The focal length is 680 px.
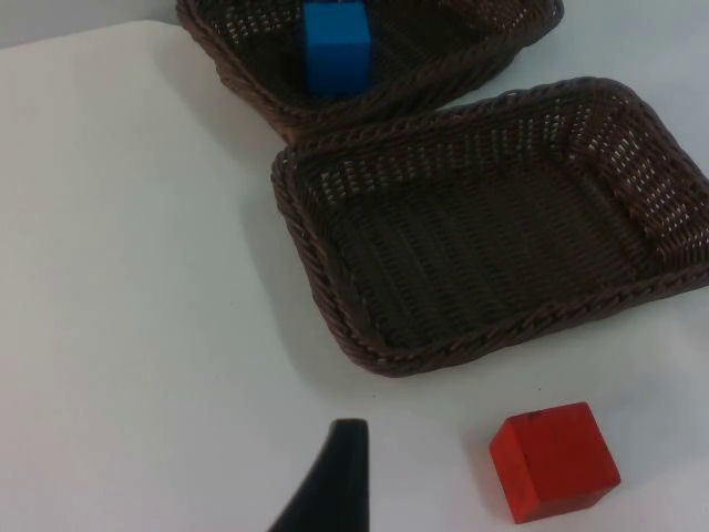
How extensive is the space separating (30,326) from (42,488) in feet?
0.367

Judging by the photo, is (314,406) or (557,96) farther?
(557,96)

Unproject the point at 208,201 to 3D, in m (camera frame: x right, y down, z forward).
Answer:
(-0.115, -0.060, 0.524)

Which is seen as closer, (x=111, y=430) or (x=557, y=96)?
(x=111, y=430)

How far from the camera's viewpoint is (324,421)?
0.429 m

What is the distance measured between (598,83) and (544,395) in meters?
0.251

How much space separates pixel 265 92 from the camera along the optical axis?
48.8 cm

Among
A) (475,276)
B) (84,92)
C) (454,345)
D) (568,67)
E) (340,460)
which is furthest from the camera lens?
(568,67)

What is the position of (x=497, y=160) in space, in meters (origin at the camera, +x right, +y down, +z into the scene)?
(0.110, -0.094, 0.538)

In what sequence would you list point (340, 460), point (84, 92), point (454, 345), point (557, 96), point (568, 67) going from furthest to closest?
point (568, 67) → point (84, 92) → point (557, 96) → point (454, 345) → point (340, 460)

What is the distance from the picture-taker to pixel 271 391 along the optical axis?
43.7 centimetres

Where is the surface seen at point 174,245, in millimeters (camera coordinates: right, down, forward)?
(-135, -24, 498)

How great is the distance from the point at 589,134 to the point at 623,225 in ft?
0.265

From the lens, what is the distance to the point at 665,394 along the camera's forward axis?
1.498 ft

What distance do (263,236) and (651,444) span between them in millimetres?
301

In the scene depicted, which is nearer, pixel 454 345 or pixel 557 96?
pixel 454 345

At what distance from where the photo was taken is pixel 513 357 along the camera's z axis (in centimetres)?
46.4

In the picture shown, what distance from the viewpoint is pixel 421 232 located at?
503 millimetres

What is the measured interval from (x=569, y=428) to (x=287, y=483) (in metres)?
0.167

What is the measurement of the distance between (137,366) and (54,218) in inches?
5.65

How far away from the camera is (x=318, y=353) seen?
45.6 cm

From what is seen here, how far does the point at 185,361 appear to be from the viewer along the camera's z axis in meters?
0.445

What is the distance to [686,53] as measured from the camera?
67.1 cm
